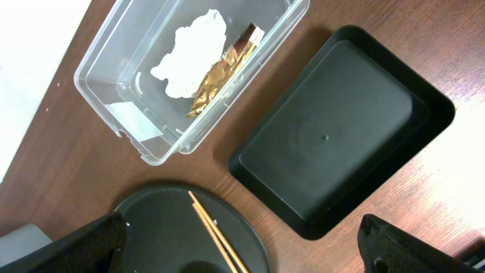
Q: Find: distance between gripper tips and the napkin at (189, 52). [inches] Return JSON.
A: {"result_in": 12.5}
